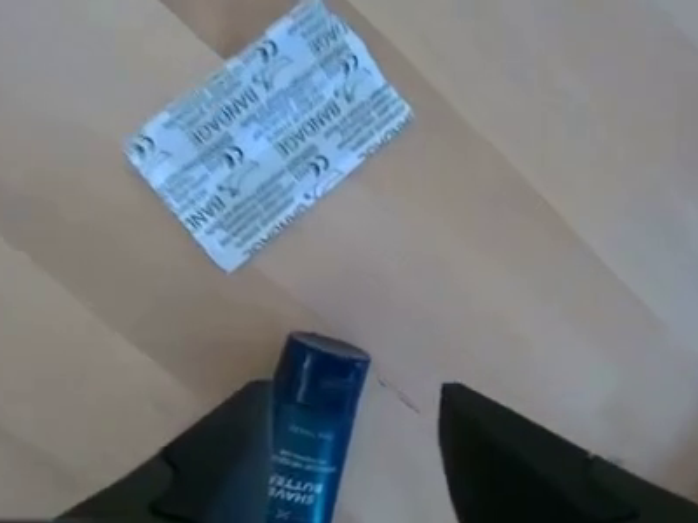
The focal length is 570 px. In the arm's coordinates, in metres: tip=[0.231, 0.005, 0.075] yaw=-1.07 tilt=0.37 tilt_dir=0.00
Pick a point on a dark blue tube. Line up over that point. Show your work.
Dark blue tube: at (307, 462)
Going straight down, the gripper lands at: (301, 363)
Error right in the picture ≈ 0.002 m
Error up in the picture ≈ -0.030 m
Picture right, in the arm's axes = (cos(yaw), sin(yaw)) = (cos(-1.07), sin(-1.07)) = (0.480, -0.877)
Picture up, in the arm's axes = (-sin(yaw), cos(yaw)) = (0.877, 0.480)
Move = error right * picture right + error up * picture up = 0.002 * (0.480, -0.877) + (-0.030) * (0.877, 0.480) = (-0.025, -0.016) m
Goal = tip + move = (0.231, 0.005) + (-0.025, -0.016) = (0.206, -0.011) m
Distance to move = sqrt((-0.025)^2 + (-0.016)^2) = 0.030 m
Already lined up (within 0.02 m)? 0.030 >= 0.02, so no
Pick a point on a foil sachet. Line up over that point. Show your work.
Foil sachet: at (271, 131)
Going straight down, the gripper lands at: (301, 363)
Error right in the picture ≈ -0.006 m
Error up in the picture ≈ 0.079 m
Picture right, in the arm's axes = (cos(yaw), sin(yaw)) = (cos(-1.07), sin(-1.07)) = (0.480, -0.877)
Picture up, in the arm's axes = (-sin(yaw), cos(yaw)) = (0.877, 0.480)
Move = error right * picture right + error up * picture up = -0.006 * (0.480, -0.877) + 0.079 * (0.877, 0.480) = (0.066, 0.043) m
Goal = tip + move = (0.231, 0.005) + (0.066, 0.043) = (0.297, 0.048) m
Distance to move = sqrt(0.066^2 + 0.043^2) = 0.079 m
Already lined up (within 0.02 m)? 0.079 >= 0.02, so no
